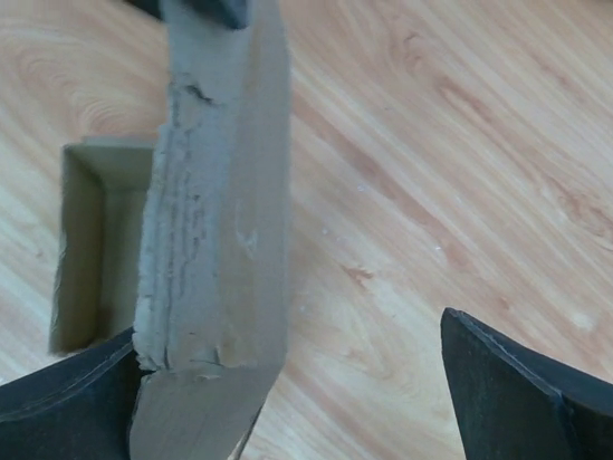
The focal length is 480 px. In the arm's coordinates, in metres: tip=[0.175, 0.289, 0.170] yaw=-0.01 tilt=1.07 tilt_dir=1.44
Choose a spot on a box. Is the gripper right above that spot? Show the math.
Box: pixel (106, 162)
Spot straight below the gripper: (255, 338)
Error right in the image ≈ -0.085 m
Error up in the image ≈ 0.091 m
Image right, in the arm's axes = (cos(yaw), sin(yaw)) = (cos(-0.01), sin(-0.01)) = (1.000, -0.010)
Image up, in the arm's axes = (-sin(yaw), cos(yaw)) = (0.010, 1.000)
Move = error right × image right + error up × image up = -0.085 × (1.000, -0.010) + 0.091 × (0.010, 1.000) = (-0.084, 0.092) m
New position = tip + move = (0.175, 0.289) + (-0.084, 0.092) = (0.091, 0.381) m
Length of the move = √((-0.084)² + 0.092²) = 0.125 m
Lined up (within 0.02 m)? 0.125 ≥ 0.02, so no
